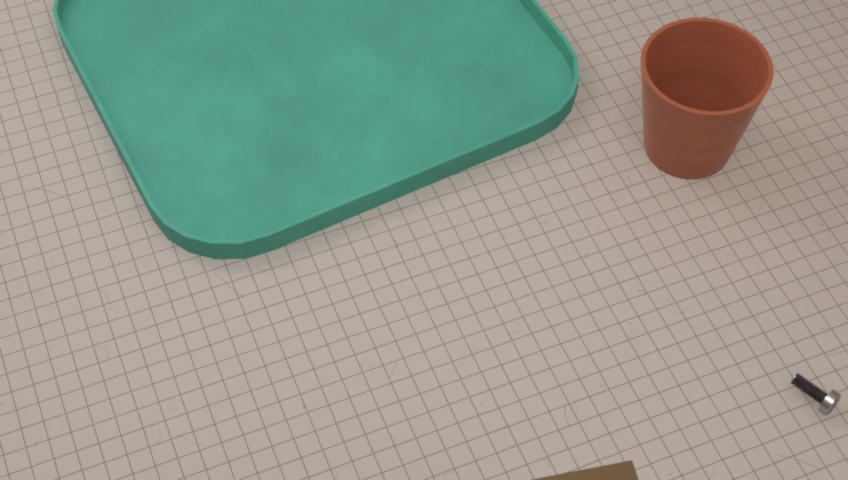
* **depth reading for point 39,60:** 95.3 centimetres
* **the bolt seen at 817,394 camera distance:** 79.0 centimetres
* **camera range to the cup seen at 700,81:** 90.2 centimetres
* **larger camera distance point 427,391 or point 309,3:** point 309,3
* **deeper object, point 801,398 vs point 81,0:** point 81,0
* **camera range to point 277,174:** 89.1 centimetres
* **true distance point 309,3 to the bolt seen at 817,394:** 44.3 centimetres
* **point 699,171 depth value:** 88.4 centimetres
